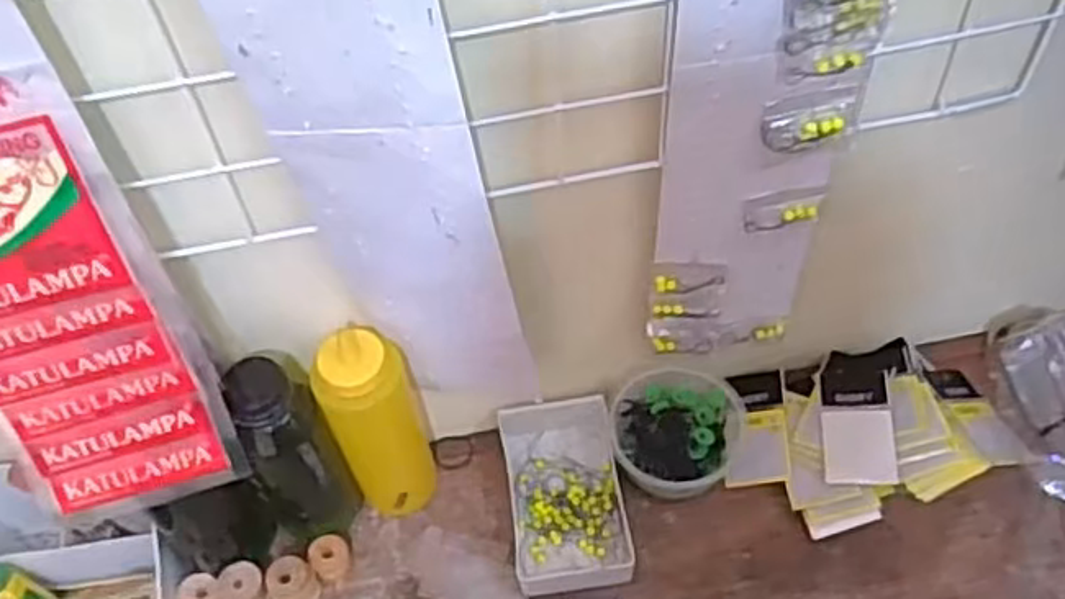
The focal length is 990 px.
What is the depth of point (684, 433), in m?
0.715
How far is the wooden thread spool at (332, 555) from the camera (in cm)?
72.9
